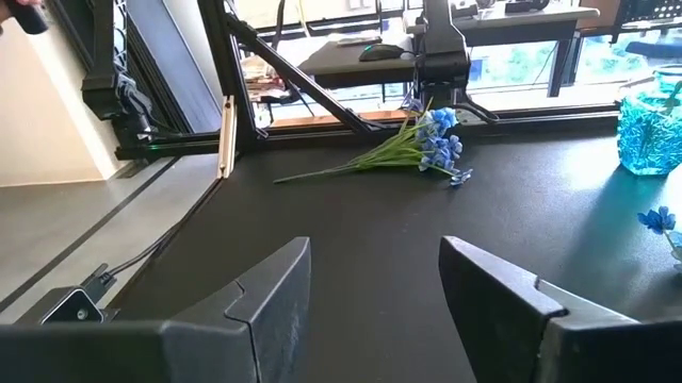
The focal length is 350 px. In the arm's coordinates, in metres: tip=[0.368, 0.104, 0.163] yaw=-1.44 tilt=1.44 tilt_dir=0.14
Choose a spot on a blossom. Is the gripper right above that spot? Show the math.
Blossom: at (659, 221)
Spot straight below the gripper: below the image
Gap right in the image ≈ 0.269 m
Gap up in the image ≈ 0.183 m
Image right, in the arm's axes = (cos(yaw), sin(yaw)) = (cos(-1.44), sin(-1.44)) = (0.130, -0.991)
Image up, in the arm's axes = (-sin(yaw), cos(yaw)) = (0.991, 0.130)
Move = gap right × image right + gap up × image up = 0.269 × (0.130, -0.991) + 0.183 × (0.991, 0.130) = (0.216, -0.243) m
New position = tip + move = (0.368, 0.104) + (0.216, -0.243) = (0.584, -0.139) m
Distance to move = √(0.216² + (-0.243)²) = 0.325 m
Lined up (within 0.02 m)? 0.325 ≥ 0.02, so no
